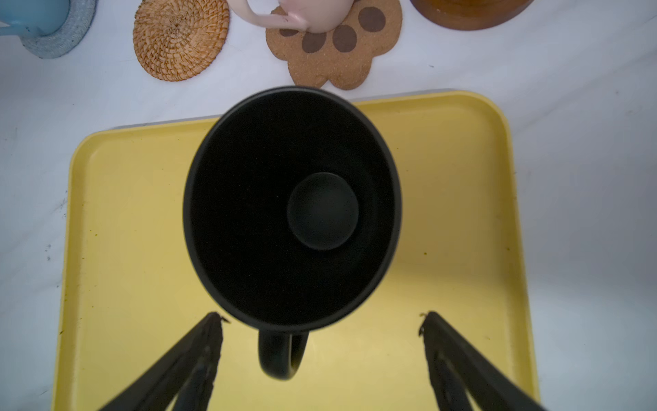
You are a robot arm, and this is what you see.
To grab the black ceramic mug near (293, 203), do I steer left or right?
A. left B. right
A
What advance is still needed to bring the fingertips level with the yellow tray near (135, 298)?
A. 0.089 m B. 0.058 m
A
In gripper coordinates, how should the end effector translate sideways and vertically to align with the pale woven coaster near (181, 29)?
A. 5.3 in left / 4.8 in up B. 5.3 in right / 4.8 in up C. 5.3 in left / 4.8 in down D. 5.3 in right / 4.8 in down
A
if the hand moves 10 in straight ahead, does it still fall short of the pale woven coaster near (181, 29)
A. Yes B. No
B
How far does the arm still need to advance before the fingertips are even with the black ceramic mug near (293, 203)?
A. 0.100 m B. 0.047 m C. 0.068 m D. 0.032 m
A
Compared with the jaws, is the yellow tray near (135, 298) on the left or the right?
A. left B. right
A
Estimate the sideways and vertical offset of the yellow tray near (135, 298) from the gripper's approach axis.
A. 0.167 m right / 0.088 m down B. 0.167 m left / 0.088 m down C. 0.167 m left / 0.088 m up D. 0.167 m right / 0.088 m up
B
